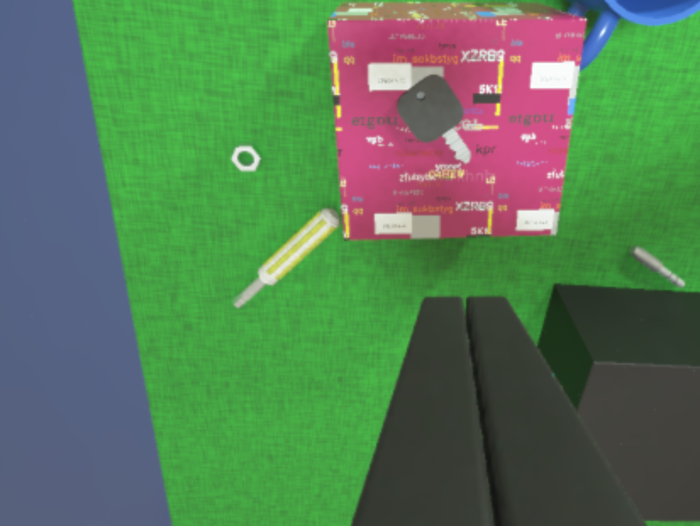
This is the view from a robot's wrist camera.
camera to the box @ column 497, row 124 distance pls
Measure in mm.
Roughly 241 millimetres.
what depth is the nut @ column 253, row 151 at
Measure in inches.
Roughly 13.5 inches.
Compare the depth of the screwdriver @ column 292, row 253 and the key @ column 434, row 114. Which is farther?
The screwdriver.
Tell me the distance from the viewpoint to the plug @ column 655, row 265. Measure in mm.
Roughly 366 millimetres.
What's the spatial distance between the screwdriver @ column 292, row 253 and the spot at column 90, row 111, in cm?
Roughly 92.4 centimetres.
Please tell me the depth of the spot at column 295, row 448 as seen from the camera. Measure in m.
Roughly 0.502 metres.
